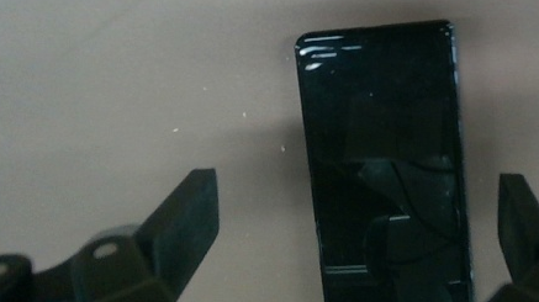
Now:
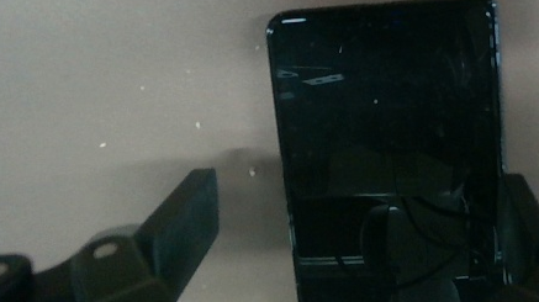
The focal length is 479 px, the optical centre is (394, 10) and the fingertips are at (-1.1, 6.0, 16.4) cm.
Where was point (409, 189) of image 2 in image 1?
[406, 154]
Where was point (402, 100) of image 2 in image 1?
[390, 94]
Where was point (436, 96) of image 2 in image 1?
[412, 92]
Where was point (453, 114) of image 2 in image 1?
[425, 105]
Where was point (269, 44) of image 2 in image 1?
[297, 56]
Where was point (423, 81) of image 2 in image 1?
[404, 81]
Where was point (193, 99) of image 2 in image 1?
[241, 96]
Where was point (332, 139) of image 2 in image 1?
[341, 121]
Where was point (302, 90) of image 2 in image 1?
[320, 87]
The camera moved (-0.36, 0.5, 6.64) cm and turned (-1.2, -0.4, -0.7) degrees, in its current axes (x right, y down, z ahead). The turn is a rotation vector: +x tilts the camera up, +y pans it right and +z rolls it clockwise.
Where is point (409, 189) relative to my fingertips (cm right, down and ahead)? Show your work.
Match in image 1: (406, 154)
Lens distortion: small
With the camera's turn undone = (406, 154) rotated by (1.2, 0.4, 0.7) degrees = (408, 143)
Disparity in y = 143 - 189 = -46 px
Pixels from centre = 143 - 10 = 133 px
Depth = (focal length · move down - pixels from centre · move ahead) / disparity = (479 · 0.5 - 133 · 6.64) / (-46) = (239.5 - 883.12) / (-46) = -643.62 / (-46) = 14.0 cm
Right of the camera = (x - centre x) · depth / focal length = (409 - 394) · 14.0 / 479 = 0.4 cm
Down from the camera = (y - centre y) · depth / focal length = (189 - 10) · 14.0 / 479 = 5.2 cm
Offset = (right, down, depth) - fingertips = (0.4, 5.2, 14.0) - (-1.1, 6.0, 16.4) = (1.5, -0.8, -2.4) cm
Between the fingers? yes
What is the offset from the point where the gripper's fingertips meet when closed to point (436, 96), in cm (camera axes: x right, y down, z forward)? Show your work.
Match in image 1: (412, 92)
Lens distortion: small
With the camera's turn undone = (412, 92) rotated by (1.2, 0.4, 0.7) degrees = (414, 82)
Disparity in x = 414 - 436 = -22 px
Pixels from centre = 414 - 394 = 20 px
Depth = (focal length · move right - pixels from centre · move ahead) / disparity = (479 · (-0.36) - 20 · 6.64) / (-22) = (-172.44 - 132.8) / (-22) = -305.24 / (-22) = 13.9 cm
Right of the camera = (x - centre x) · depth / focal length = (436 - 394) · 13.9 / 479 = 1.2 cm
Down from the camera = (y - centre y) · depth / focal length = (96 - 10) · 13.9 / 479 = 2.5 cm
Offset = (right, down, depth) - fingertips = (1.2, 2.5, 13.9) - (-1.1, 6.0, 16.4) = (2.3, -3.5, -2.5) cm
Between the fingers? no
